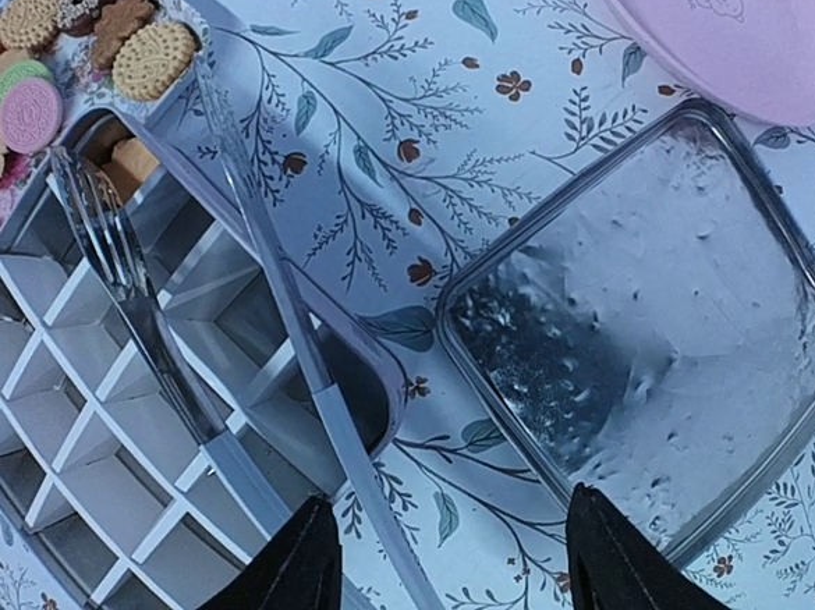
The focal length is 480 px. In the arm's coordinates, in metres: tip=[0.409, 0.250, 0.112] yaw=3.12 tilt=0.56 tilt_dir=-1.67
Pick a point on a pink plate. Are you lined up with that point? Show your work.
Pink plate: pixel (725, 18)
Going straight down, the gripper lands at: (441, 423)
Error right in the image ≈ 0.172 m
Error up in the image ≈ 0.214 m
Image right, in the arm's axes = (cos(yaw), sin(yaw)) = (cos(3.12), sin(3.12)) = (-1.000, 0.022)
Image up, in the arm's axes = (-sin(yaw), cos(yaw)) = (-0.022, -1.000)
Move = error right · image right + error up · image up = 0.172 · (-1.000, 0.022) + 0.214 · (-0.022, -1.000) = (-0.177, -0.210) m
Target = tip + move = (0.409, 0.250) + (-0.177, -0.210) = (0.232, 0.040) m
Distance to move = √((-0.177)² + (-0.210)²) = 0.275 m
Lined up (within 0.02 m)? 0.275 ≥ 0.02, so no
